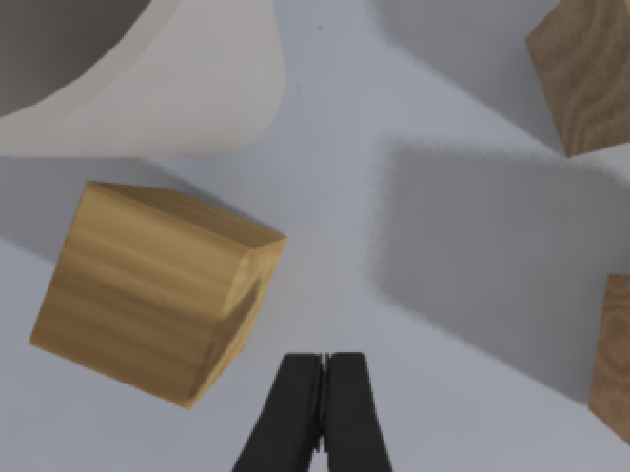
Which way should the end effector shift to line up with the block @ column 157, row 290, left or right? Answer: Left
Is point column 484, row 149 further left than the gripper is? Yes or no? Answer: No
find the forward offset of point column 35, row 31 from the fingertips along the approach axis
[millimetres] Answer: Around 40 millimetres
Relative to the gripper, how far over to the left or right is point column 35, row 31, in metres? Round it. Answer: 0.07 metres left
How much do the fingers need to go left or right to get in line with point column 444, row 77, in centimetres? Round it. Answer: 4 centimetres right
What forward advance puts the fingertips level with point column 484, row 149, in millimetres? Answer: Around 59 millimetres
